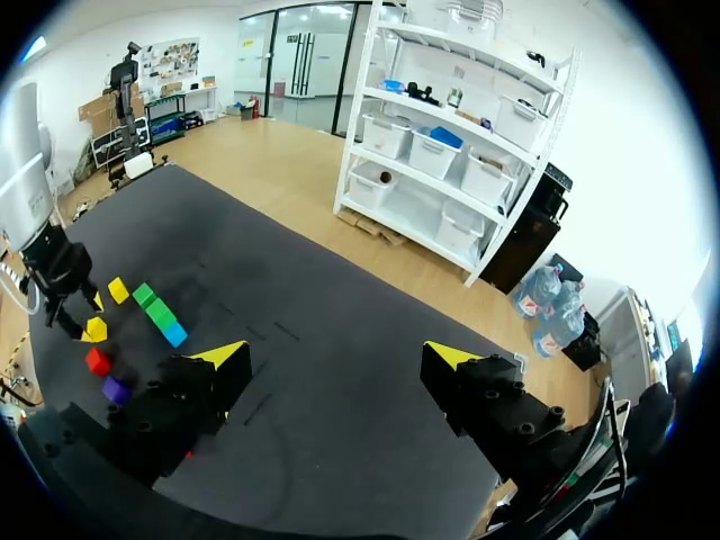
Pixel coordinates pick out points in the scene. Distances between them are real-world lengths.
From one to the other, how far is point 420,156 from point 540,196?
0.86m

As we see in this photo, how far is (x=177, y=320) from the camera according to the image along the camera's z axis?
0.985 feet

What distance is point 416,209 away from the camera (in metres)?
1.73

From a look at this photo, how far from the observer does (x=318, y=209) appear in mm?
1834

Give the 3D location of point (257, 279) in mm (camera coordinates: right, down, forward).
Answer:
(-149, 31, 388)

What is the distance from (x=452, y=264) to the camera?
1635mm

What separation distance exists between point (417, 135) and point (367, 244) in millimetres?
800

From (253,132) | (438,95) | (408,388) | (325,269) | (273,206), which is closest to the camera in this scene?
(408,388)

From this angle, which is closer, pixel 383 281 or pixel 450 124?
pixel 383 281

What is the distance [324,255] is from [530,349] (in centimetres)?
163.4

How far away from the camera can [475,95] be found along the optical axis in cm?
113.7

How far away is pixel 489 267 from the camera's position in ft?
4.92

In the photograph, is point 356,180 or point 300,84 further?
point 300,84

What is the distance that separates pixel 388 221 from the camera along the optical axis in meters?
1.60

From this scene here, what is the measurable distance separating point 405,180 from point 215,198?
1.66 meters

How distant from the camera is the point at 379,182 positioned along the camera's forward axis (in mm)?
1475

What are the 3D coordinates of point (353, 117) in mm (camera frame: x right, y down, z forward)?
(60, -894, 1282)

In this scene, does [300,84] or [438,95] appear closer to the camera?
[438,95]

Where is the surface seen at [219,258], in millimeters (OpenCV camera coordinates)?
(-232, -7, 403)

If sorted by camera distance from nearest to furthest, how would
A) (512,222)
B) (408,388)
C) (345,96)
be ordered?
(408,388) → (512,222) → (345,96)

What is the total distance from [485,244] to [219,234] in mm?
1697

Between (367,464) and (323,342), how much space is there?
0.617 ft

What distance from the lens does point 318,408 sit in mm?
263
